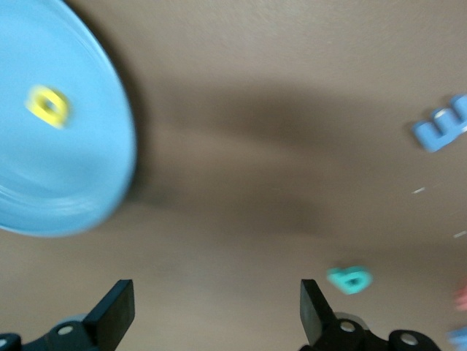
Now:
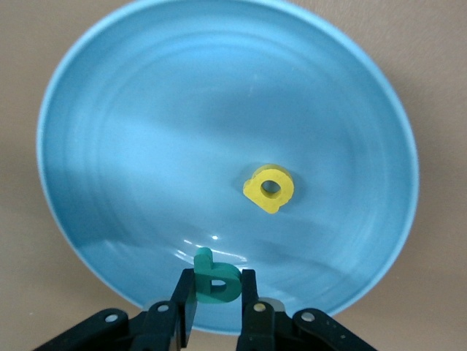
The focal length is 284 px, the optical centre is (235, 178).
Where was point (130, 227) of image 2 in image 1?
out of view
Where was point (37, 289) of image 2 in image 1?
out of view
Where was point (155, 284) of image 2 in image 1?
out of view
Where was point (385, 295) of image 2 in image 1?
[175, 197]
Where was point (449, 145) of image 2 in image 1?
[166, 61]
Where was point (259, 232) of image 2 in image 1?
[60, 147]
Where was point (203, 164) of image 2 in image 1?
out of view
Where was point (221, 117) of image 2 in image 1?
out of view
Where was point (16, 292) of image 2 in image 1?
out of view
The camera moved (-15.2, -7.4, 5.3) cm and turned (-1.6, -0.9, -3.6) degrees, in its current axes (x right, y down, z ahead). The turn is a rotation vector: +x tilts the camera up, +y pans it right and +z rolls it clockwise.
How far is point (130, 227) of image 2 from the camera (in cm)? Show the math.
In image 1: out of view, so can't triangulate
Depth by eye ≈ 18.5 cm
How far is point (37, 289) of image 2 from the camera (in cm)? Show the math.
In image 1: out of view, so can't triangulate
Depth by eye ≈ 24.0 cm
